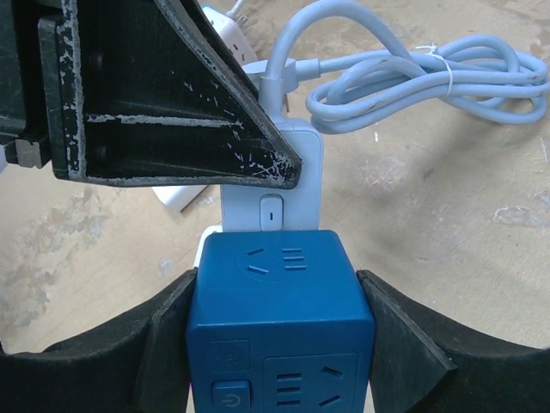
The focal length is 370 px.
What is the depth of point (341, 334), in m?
0.11
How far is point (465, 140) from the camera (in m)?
0.27
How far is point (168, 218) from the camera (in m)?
0.35
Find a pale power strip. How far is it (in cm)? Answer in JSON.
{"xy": [176, 197], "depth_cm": 33.2}
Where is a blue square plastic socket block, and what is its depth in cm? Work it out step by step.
Position in the image: (280, 333)
Edge pixels: (188, 321), (374, 321)
Size in the image = 374 - 188 = 186 px
Physical size ≈ 5.6 cm
Depth = focal length × physical size / size in the image = 370 × 5.6 / 186 = 11.1 cm
